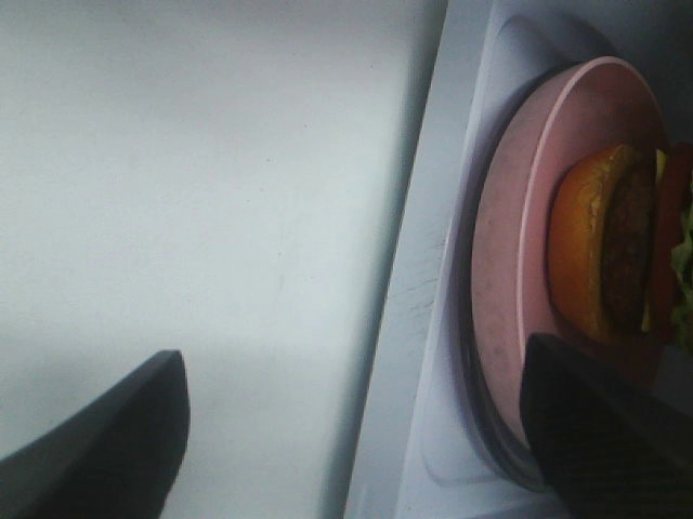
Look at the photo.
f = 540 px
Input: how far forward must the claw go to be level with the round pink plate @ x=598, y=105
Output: Along where the gripper points, the separation between its tips and the round pink plate @ x=598, y=105 is 21.1 centimetres.
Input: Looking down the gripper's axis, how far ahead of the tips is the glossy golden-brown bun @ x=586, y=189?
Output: The forward offset of the glossy golden-brown bun @ x=586, y=189 from the gripper's fingertips along the tool axis is 16.1 centimetres.
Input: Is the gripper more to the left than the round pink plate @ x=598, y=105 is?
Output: yes
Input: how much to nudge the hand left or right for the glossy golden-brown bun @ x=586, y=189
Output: For the fingers to line up with the glossy golden-brown bun @ x=586, y=189, the hand should shift 12.4 centimetres right.
